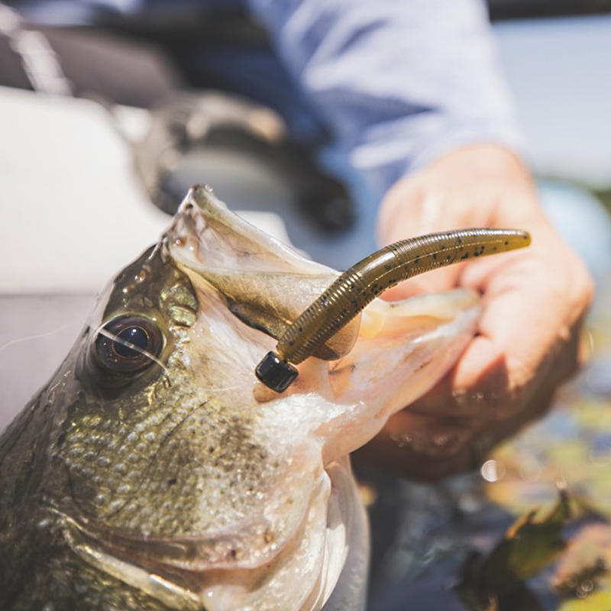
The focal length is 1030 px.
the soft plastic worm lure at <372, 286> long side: 7 cm
